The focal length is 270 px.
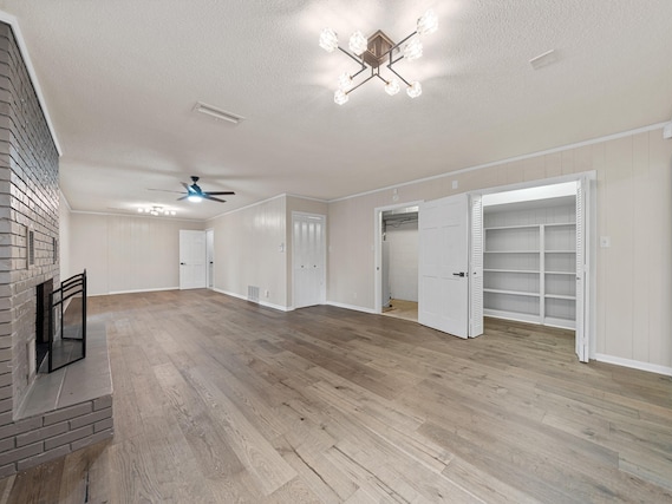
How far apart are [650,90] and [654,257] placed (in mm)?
1668

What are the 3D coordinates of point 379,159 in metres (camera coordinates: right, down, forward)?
(0.62, -1.29, 3.84)

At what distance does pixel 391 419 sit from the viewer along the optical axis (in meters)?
2.03

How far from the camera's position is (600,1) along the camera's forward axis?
141 cm

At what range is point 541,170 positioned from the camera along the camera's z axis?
11.5 ft

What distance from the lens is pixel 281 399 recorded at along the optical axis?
230cm

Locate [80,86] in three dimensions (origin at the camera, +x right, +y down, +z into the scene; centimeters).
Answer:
(-198, -128, 214)

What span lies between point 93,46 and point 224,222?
691cm

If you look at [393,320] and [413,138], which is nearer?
[413,138]

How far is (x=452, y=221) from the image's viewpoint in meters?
4.17

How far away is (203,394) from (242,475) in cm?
107

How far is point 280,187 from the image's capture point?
5329 mm

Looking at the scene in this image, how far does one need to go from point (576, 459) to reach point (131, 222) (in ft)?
35.0

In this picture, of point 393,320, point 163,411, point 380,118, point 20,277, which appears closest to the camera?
point 20,277

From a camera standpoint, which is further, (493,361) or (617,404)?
(493,361)

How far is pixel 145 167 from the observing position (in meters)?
4.07

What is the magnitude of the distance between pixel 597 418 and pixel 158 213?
9.34 m

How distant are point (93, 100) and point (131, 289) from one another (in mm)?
7953

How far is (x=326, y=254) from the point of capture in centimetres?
670

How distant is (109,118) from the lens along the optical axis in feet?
8.65

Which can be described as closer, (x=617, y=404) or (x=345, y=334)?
(x=617, y=404)

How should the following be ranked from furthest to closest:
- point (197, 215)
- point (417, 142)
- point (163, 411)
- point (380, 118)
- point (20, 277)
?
point (197, 215), point (417, 142), point (380, 118), point (163, 411), point (20, 277)

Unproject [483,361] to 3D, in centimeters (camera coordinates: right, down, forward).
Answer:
(166, 124, 307)
